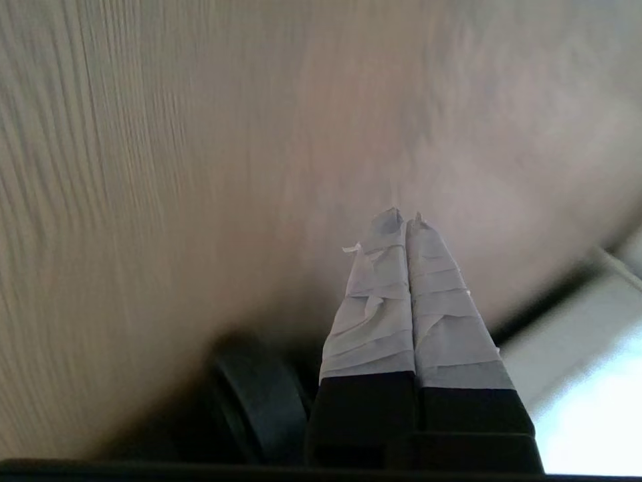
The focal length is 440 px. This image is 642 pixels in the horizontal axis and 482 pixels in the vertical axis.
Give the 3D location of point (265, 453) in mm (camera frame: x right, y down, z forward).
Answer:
(-49, 193, 400)

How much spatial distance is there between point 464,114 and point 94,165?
406 millimetres

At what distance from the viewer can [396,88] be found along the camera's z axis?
1.358 ft

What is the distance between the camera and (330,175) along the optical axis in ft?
1.424

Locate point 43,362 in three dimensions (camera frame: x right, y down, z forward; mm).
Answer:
(-212, 94, 353)

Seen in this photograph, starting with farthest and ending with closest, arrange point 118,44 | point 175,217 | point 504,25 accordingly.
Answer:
point 504,25 > point 175,217 > point 118,44

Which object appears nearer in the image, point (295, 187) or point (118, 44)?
point (118, 44)

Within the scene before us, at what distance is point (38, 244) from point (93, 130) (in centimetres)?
8.4

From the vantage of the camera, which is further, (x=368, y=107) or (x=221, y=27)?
(x=368, y=107)

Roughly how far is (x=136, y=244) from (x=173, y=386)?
0.212 meters

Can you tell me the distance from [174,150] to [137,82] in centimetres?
5.4

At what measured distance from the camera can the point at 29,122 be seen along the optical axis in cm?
24.6

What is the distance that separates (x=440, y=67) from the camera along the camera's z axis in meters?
0.436

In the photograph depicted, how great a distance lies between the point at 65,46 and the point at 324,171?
9.23 inches

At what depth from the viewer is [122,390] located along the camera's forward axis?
0.433 m

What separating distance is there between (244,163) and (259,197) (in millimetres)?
42

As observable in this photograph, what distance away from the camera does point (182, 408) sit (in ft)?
1.721

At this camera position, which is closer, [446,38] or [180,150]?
[180,150]

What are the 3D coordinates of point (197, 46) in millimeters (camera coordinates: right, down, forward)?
(-75, -119, 276)

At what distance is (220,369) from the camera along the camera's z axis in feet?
1.519

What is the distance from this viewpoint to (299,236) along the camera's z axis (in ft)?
1.521

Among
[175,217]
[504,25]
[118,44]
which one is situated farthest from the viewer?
[504,25]

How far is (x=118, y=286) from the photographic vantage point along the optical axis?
354 millimetres
